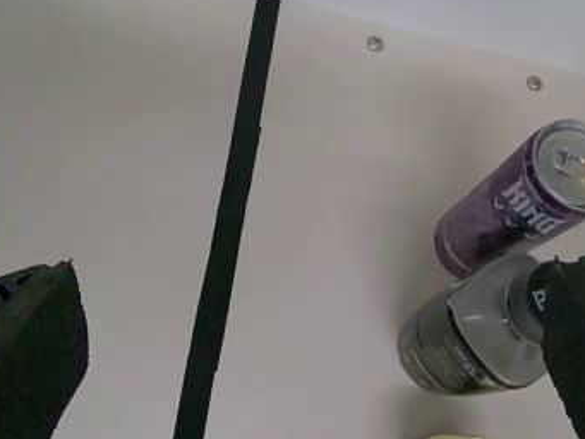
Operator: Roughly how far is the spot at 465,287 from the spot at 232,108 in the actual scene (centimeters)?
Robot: Around 23.1 cm.
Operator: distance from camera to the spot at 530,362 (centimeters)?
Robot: It's about 33.2 cm away.
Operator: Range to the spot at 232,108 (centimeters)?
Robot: That's 50.2 cm.
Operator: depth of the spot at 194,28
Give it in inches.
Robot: Around 20.4 in.
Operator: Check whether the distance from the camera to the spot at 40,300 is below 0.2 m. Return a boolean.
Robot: True
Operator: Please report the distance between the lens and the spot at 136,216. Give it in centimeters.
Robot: The spot at 136,216 sits about 46.4 cm away.
